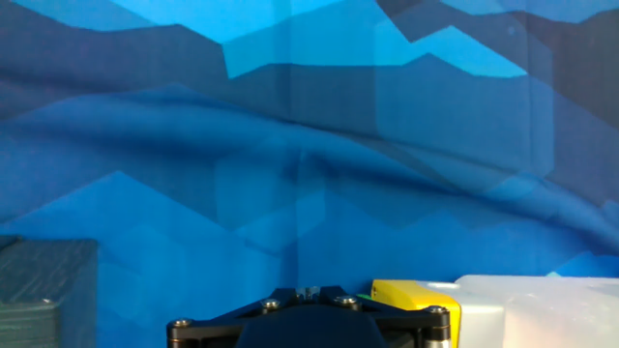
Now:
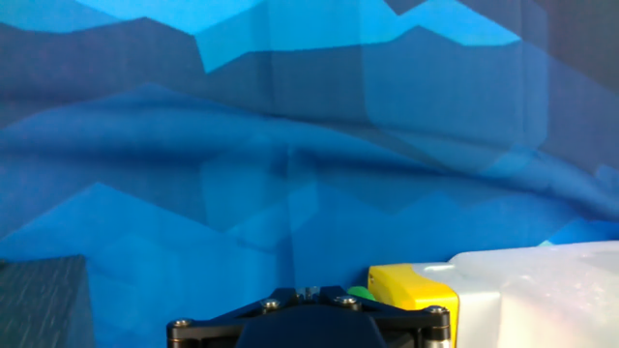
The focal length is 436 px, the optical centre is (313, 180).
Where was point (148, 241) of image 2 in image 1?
[158, 232]
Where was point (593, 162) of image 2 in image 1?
[599, 197]
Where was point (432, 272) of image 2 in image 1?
[436, 287]
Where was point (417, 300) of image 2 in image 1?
[418, 305]
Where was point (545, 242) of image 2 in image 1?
[552, 273]
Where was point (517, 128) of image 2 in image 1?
[524, 156]
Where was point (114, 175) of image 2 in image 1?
[134, 165]
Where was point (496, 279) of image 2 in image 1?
[500, 296]
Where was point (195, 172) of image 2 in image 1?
[210, 169]
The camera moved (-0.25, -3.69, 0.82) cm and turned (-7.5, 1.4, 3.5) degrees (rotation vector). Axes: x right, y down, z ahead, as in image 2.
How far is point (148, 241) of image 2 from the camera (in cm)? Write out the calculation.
Same point in image 1: (158, 232)
Lens distortion: small
With the camera's turn undone = (158, 232) rotated by (7.5, -1.4, -3.5) degrees = (149, 185)
Parallax in y = 185 − 241 = -56 px
Pixels from centre = 185 − 180 = 5 px
Depth = (focal length × move down − pixels from centre × move ahead) ÷ parallax = (436 × (-3.69) − 5 × 0.82) ÷ (-56) = (-1608.84 − 4.1) ÷ (-56) = -1612.94 ÷ (-56) = 28.8 cm
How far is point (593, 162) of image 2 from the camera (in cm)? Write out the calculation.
Same point in image 1: (599, 197)
Lens distortion: small
With the camera's turn undone = (599, 197) rotated by (7.5, -1.4, -3.5) degrees = (584, 123)
Parallax in y = 123 − 162 = -39 px
Pixels from centre = 123 − 180 = -57 px
Depth = (focal length × move down − pixels from centre × move ahead) ÷ parallax = (436 × (-3.69) − (-57) × 0.82) ÷ (-39) = (-1608.84 − (-46.74)) ÷ (-39) = -1562.1 ÷ (-39) = 40.1 cm
